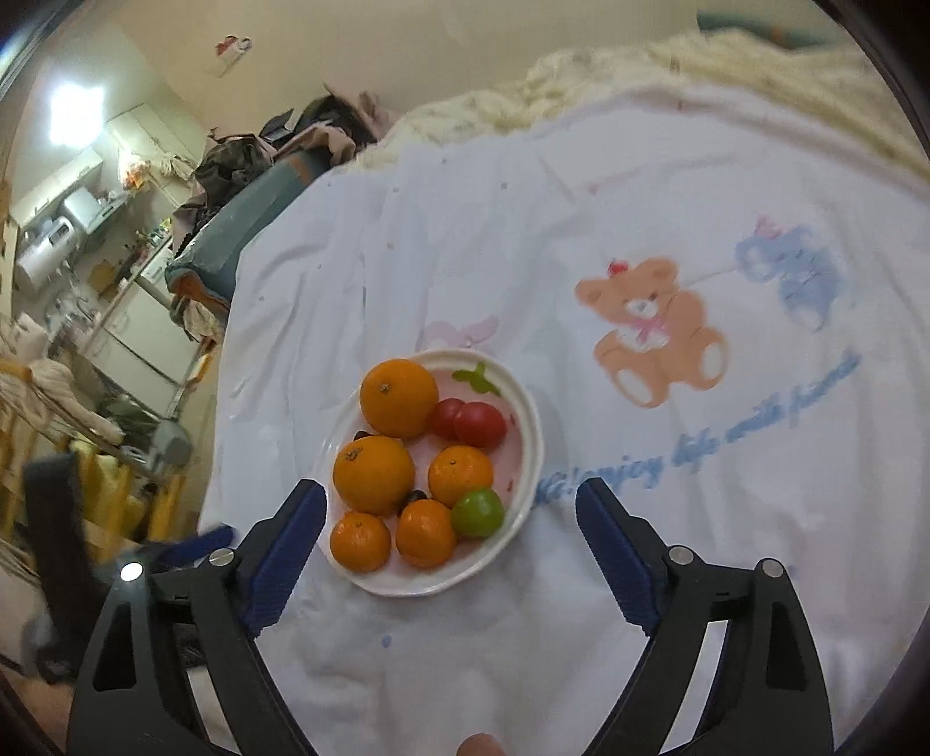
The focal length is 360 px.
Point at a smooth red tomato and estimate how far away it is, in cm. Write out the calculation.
Pixel: (479, 426)
Endpoints: (455, 416), (505, 433)
Span in pixels = sqrt((505 - 455)^2 + (433 - 416)^2) = 53 px
True span: about 3.6 cm
Distance = focal length * true span / span in pixels = 360 * 3.6 / 53 = 24.5 cm
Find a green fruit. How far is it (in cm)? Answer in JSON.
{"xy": [479, 513], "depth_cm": 19.9}
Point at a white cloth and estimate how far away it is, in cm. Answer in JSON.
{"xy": [463, 234], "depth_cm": 40.7}
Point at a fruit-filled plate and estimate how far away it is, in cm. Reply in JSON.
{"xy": [476, 457], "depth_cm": 23.1}
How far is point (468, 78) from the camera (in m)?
0.985
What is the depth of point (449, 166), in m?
0.521
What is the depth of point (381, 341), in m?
0.354
